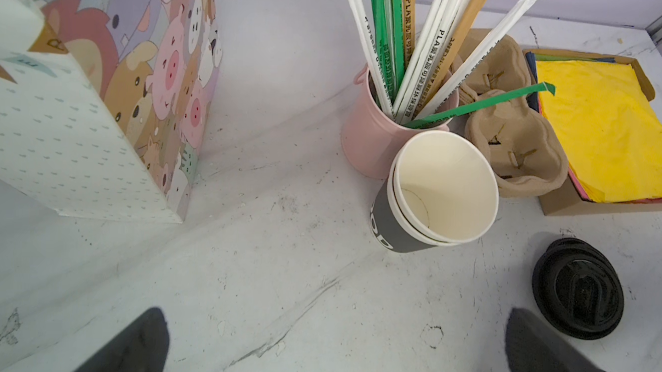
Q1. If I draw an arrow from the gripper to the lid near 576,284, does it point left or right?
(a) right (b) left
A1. a

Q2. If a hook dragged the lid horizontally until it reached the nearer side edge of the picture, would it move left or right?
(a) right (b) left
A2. a

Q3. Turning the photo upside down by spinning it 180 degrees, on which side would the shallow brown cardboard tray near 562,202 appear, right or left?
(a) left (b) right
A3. a

